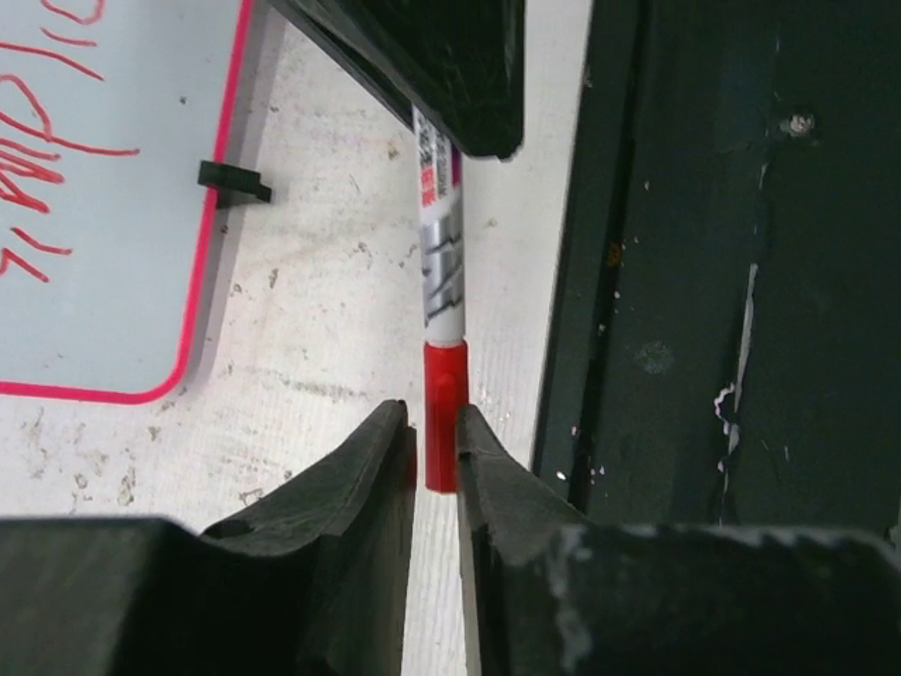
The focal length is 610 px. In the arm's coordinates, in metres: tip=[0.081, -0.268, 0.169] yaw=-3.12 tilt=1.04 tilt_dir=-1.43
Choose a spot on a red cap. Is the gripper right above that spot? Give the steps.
Red cap: pixel (444, 358)
Where the gripper would land: (430, 414)
Error right in the image ≈ 0.005 m
Error up in the image ≈ 0.013 m
Image right, in the arm's axes = (cos(yaw), sin(yaw)) = (cos(-3.12), sin(-3.12)) = (-1.000, -0.022)
Image up, in the arm's axes = (-sin(yaw), cos(yaw)) = (0.022, -1.000)
Move = error right × image right + error up × image up = 0.005 × (-1.000, -0.022) + 0.013 × (0.022, -1.000) = (-0.005, -0.013) m
Target = tip + move = (0.081, -0.268) + (-0.005, -0.013) = (0.076, -0.281) m
Distance to move = √((-0.005)² + (-0.013)²) = 0.014 m
Lined up (within 0.02 m)? 0.014 < 0.02, so yes
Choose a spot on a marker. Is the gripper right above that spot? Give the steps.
Marker: pixel (439, 172)
Where the gripper would land: (430, 414)
Error right in the image ≈ 0.008 m
Error up in the image ≈ 0.052 m
Image right, in the arm's axes = (cos(yaw), sin(yaw)) = (cos(-3.12), sin(-3.12)) = (-1.000, -0.022)
Image up, in the arm's axes = (-sin(yaw), cos(yaw)) = (0.022, -1.000)
Move = error right × image right + error up × image up = 0.008 × (-1.000, -0.022) + 0.052 × (0.022, -1.000) = (-0.007, -0.052) m
Target = tip + move = (0.081, -0.268) + (-0.007, -0.052) = (0.074, -0.320) m
Distance to move = √((-0.007)² + (-0.052)²) = 0.052 m
Lined up (within 0.02 m)? 0.052 ≥ 0.02, so no
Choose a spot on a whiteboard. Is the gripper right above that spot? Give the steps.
Whiteboard: pixel (45, 106)
Where the gripper would land: (430, 414)
Error right in the image ≈ -0.207 m
Error up in the image ≈ 0.148 m
Image right, in the arm's axes = (cos(yaw), sin(yaw)) = (cos(-3.12), sin(-3.12)) = (-1.000, -0.022)
Image up, in the arm's axes = (-sin(yaw), cos(yaw)) = (0.022, -1.000)
Move = error right × image right + error up × image up = -0.207 × (-1.000, -0.022) + 0.148 × (0.022, -1.000) = (0.210, -0.143) m
Target = tip + move = (0.081, -0.268) + (0.210, -0.143) = (0.291, -0.411) m
Distance to move = √(0.210² + (-0.143)²) = 0.254 m
Lined up (within 0.02 m)? 0.254 ≥ 0.02, so no
